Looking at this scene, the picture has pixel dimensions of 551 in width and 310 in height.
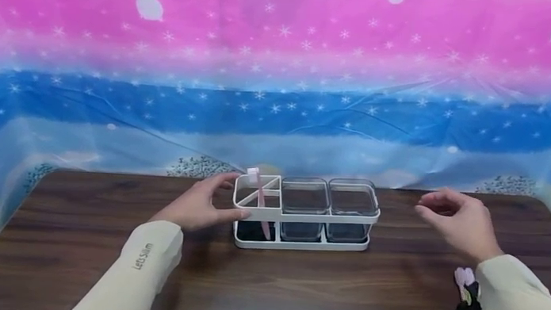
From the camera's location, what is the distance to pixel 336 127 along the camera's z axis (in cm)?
73.2

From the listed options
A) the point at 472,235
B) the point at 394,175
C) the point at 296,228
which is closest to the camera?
the point at 472,235

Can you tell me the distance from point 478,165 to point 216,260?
1.736 feet

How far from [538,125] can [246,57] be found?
0.543 metres

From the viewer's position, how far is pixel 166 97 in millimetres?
675

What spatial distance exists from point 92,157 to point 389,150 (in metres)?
0.573

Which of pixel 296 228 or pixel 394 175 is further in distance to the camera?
pixel 394 175

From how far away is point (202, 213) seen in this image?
1.787 feet

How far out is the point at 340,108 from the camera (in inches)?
27.80

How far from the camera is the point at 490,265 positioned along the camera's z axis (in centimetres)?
46.5

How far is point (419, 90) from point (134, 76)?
0.480 meters

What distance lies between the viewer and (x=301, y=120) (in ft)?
2.346

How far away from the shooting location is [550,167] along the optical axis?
786 mm

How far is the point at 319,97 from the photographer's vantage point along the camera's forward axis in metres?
0.691

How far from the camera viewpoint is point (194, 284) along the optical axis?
597mm

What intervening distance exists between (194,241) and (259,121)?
0.255m

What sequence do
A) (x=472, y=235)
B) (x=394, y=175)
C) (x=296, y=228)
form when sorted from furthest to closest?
(x=394, y=175) > (x=296, y=228) > (x=472, y=235)

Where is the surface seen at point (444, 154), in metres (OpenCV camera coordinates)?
(0.316, 0.000, 0.740)

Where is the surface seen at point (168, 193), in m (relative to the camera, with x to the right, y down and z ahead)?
(-0.202, 0.081, 0.747)

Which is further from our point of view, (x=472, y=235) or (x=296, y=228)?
(x=296, y=228)

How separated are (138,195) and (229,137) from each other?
20.9 cm

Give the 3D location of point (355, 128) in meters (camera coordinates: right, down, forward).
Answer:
(0.149, -0.054, 0.737)
